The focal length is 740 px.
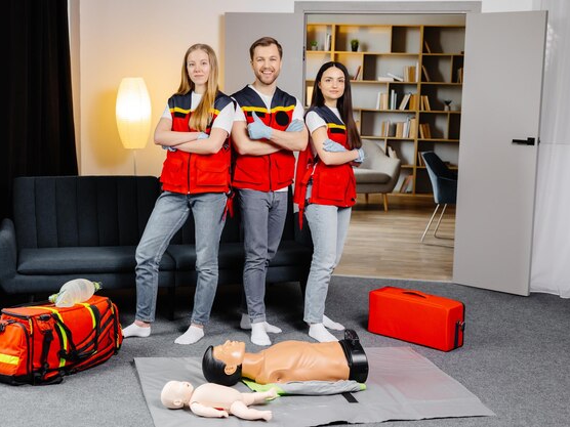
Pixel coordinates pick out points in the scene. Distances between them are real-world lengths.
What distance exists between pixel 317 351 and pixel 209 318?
1209mm

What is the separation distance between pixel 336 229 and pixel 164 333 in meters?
1.06

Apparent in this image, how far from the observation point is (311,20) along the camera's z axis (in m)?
9.70

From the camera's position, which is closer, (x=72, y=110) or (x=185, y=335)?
(x=185, y=335)

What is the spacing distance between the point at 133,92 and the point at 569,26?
3015 millimetres

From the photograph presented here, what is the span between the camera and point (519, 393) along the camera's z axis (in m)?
3.17

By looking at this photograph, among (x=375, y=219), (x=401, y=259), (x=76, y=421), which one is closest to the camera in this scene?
(x=76, y=421)

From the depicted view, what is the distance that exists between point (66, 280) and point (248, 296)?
1.00 m

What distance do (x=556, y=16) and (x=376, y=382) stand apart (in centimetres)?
310

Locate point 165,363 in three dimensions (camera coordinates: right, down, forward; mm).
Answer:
(-543, 681, 3365)

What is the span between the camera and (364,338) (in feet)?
12.9

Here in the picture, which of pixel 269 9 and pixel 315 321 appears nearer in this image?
pixel 315 321

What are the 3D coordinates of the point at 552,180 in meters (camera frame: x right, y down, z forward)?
(1.84, -0.23, 5.16)

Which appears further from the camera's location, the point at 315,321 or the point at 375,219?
the point at 375,219

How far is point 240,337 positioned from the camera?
3.88 meters

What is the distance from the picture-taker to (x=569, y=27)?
4991mm

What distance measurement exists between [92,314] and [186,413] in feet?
2.42

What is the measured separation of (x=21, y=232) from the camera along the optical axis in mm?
4326

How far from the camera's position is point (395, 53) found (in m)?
9.92

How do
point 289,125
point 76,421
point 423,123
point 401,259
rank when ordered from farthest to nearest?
point 423,123 → point 401,259 → point 289,125 → point 76,421

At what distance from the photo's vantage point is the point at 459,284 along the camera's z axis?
532 cm

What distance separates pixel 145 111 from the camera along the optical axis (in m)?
5.32

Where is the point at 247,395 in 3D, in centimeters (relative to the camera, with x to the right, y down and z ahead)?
(-14, 71, 287)
